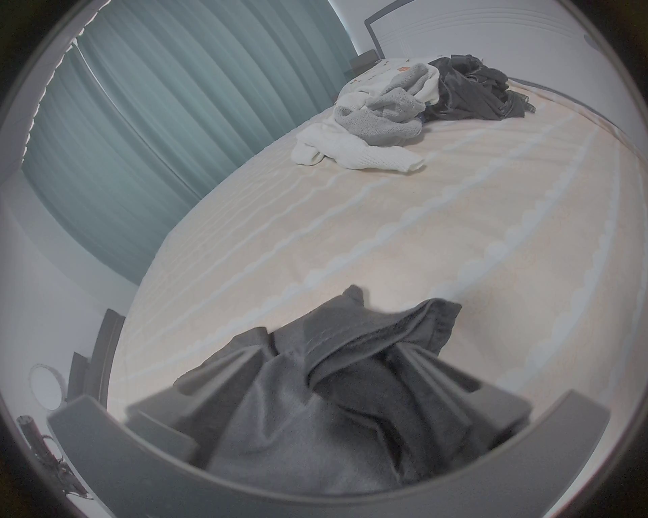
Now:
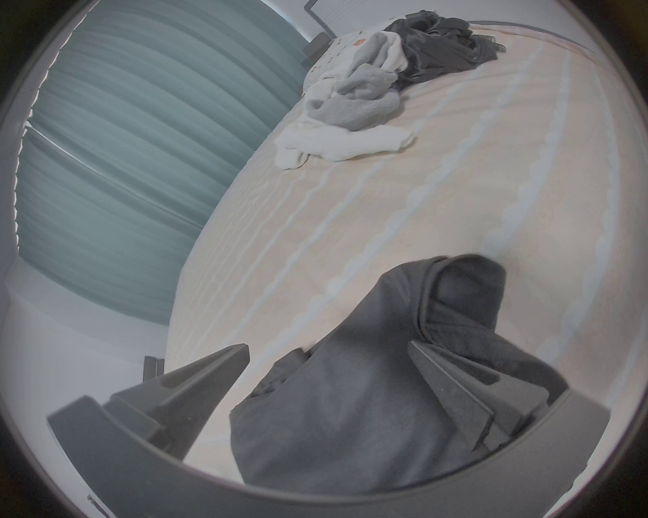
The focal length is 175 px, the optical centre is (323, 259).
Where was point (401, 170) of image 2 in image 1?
[403, 190]
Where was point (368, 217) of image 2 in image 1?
[362, 223]
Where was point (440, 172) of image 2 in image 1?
[439, 200]
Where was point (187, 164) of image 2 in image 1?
[206, 132]
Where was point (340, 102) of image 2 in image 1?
[366, 115]
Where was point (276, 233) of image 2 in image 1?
[272, 218]
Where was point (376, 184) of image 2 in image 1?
[378, 196]
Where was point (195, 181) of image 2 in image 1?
[208, 151]
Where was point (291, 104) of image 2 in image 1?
[323, 108]
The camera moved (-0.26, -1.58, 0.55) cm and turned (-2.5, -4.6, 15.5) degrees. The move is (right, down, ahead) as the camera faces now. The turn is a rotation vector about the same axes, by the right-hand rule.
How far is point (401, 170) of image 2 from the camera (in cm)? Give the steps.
Match in image 1: (403, 190)
Lens distortion: too large to triangulate
Estimated depth ≈ 16.8 cm
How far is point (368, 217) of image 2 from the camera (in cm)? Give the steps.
Match in image 1: (362, 223)
Lens distortion: small
With the camera's turn undone = (362, 223) rotated by (2.5, 4.6, -15.5) degrees = (365, 203)
Disparity in y = 203 − 217 = -14 px
Pixels from centre = 203 − 259 = -56 px
Depth = (focal length × move down − pixels from centre × move ahead) / disparity = (175 × (-1.58) − (-56) × 0.55) / (-14) = (-276.5 − (-30.8)) / (-14) = -245.7 / (-14) = 17.6 cm
